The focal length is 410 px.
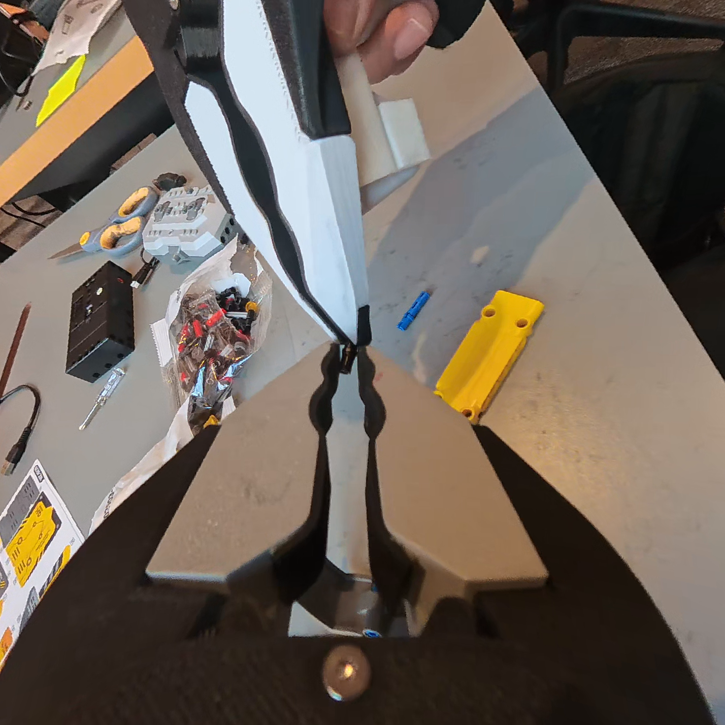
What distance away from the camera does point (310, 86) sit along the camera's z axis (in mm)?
104

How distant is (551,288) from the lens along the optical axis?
0.196m

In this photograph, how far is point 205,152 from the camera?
0.152 meters

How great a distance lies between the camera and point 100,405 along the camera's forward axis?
33.8 centimetres

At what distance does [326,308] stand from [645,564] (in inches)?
5.48

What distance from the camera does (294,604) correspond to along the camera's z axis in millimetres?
188

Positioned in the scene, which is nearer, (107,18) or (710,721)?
(710,721)

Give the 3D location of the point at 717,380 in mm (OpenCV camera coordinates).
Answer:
(127, 7, 152)

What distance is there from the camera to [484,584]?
0.062 meters

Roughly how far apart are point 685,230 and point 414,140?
680 millimetres

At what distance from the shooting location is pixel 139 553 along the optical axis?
6.4 cm

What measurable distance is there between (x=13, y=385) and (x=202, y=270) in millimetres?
321

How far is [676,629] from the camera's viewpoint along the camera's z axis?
128mm

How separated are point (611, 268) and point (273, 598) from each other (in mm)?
191

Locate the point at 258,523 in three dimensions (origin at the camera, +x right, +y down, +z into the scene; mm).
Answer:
(-19, 29, 70)

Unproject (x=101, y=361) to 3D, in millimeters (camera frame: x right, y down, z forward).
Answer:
(-227, 0, 346)

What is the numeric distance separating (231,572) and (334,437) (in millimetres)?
156

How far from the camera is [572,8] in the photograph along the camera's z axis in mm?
927

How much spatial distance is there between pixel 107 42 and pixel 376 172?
54.6 centimetres
